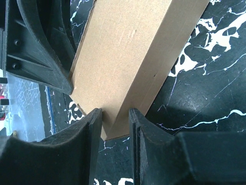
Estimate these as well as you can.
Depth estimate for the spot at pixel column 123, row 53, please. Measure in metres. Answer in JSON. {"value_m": 0.138}
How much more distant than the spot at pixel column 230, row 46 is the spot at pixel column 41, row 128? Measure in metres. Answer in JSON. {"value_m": 0.271}
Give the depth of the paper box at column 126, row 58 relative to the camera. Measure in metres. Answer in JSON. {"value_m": 0.134}
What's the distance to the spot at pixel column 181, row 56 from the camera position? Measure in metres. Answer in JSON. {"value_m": 0.151}
